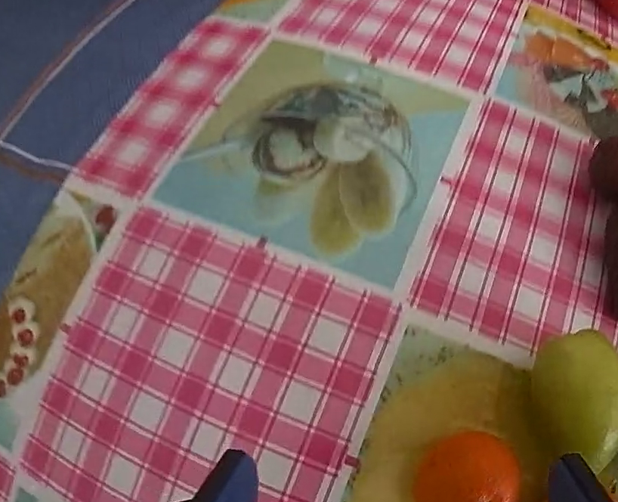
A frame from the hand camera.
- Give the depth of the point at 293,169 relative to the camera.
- The point at 293,169 appears at a camera distance of 204 mm.
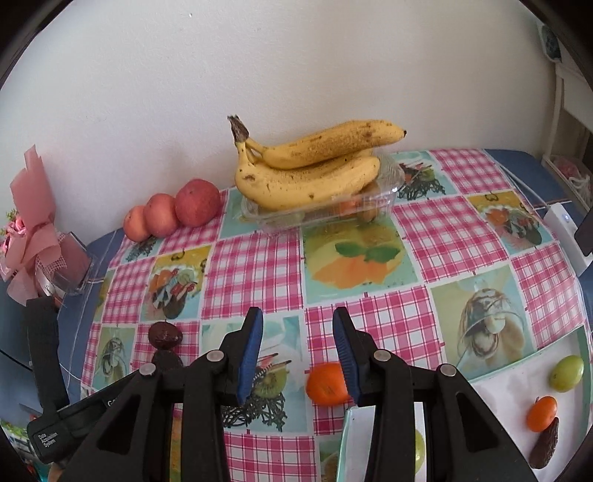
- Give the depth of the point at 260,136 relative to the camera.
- The point at 260,136 appears at a camera distance of 330 mm.
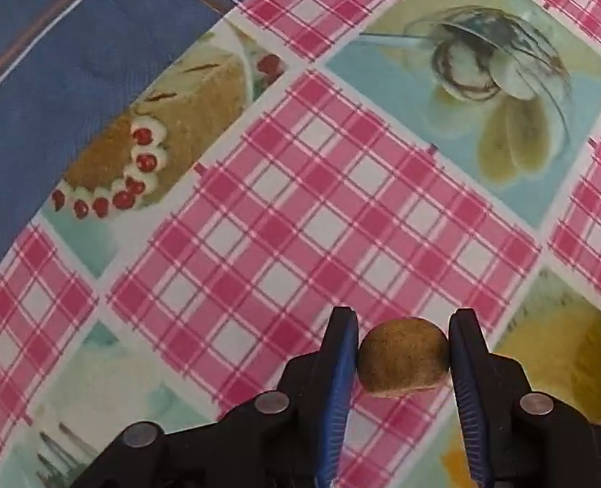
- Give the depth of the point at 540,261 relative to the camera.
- The point at 540,261 appears at a camera distance of 159 mm.
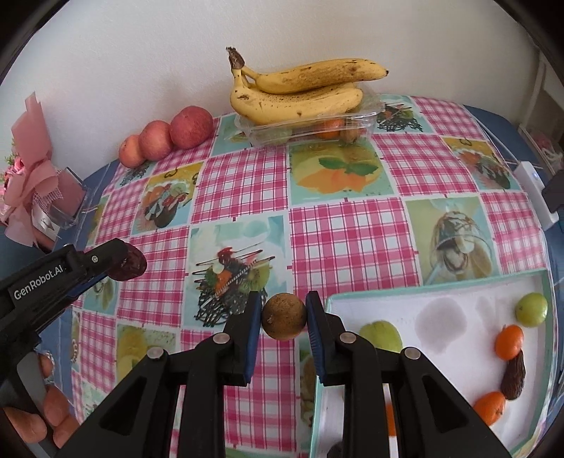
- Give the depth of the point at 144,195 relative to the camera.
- The point at 144,195 appears at a camera distance of 304 mm.
